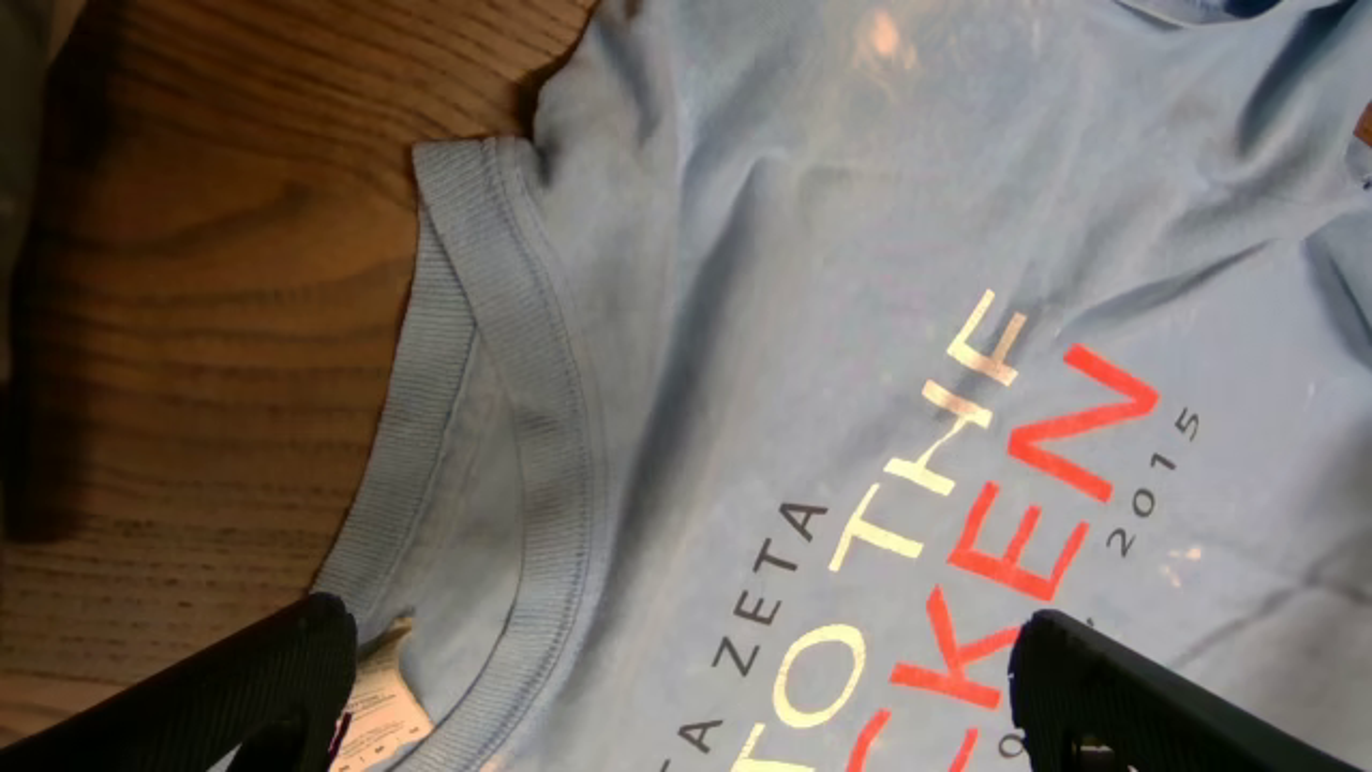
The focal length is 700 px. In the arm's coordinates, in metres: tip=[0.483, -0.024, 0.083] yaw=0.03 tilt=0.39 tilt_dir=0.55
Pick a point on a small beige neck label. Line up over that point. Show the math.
Small beige neck label: at (393, 725)
Going straight down, the gripper lands at: (568, 434)
Gap right in the picture ≈ -0.048 m
Gap up in the picture ≈ -0.073 m
Picture right, in the arm's axes = (cos(yaw), sin(yaw)) = (cos(0.03), sin(0.03)) = (1.000, 0.030)
Picture up, in the arm's axes = (-sin(yaw), cos(yaw)) = (-0.030, 1.000)
Move = gap right · picture right + gap up · picture up = -0.048 · (1.000, 0.030) + (-0.073) · (-0.030, 1.000) = (-0.046, -0.074) m
New position = tip + move = (0.483, -0.024) + (-0.046, -0.074) = (0.437, -0.098) m
Length of the move = √((-0.046)² + (-0.074)²) = 0.087 m
Lined up already (within 0.02 m)? 0.087 ≥ 0.02, so no
